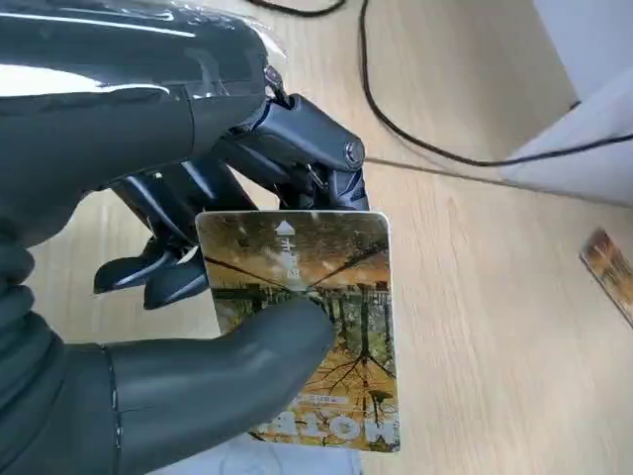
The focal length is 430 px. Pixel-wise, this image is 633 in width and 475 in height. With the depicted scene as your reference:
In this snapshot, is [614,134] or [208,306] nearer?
[208,306]

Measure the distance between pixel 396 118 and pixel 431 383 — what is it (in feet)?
0.68

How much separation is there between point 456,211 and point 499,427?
0.511ft

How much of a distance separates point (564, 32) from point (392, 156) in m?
0.34

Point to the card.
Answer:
[352,332]

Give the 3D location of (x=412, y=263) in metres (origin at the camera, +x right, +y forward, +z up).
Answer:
(0.065, 0.284, -0.018)

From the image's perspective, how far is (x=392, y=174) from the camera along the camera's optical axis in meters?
0.31

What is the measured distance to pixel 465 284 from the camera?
0.974ft

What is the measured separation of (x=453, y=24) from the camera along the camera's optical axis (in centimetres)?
45.6

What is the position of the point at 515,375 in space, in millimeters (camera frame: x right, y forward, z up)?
(134, 280, -93)

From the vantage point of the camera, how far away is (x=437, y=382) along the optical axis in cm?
24.9

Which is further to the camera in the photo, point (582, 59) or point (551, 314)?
point (582, 59)

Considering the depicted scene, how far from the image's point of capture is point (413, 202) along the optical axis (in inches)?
12.26

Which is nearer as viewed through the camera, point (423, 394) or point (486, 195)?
point (423, 394)

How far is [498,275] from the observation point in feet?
1.04

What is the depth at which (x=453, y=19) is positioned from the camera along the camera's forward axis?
46.1 cm

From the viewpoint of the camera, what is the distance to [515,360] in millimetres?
286

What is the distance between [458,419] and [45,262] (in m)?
0.23
